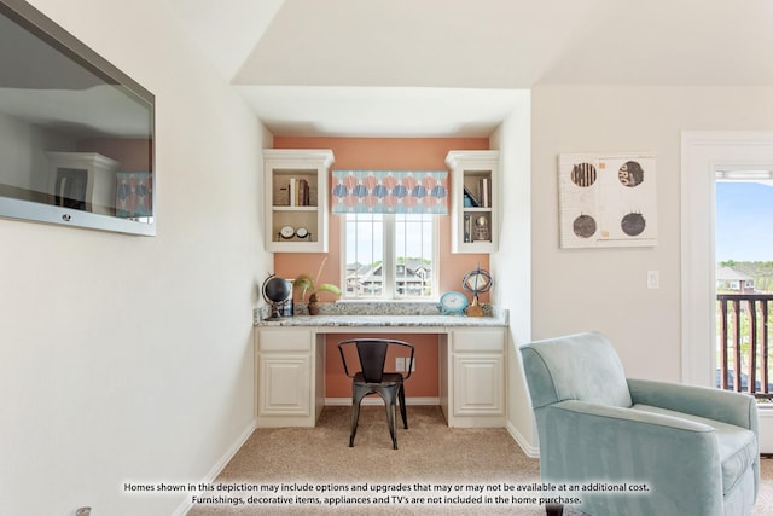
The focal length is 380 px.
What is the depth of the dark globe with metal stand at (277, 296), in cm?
308.4
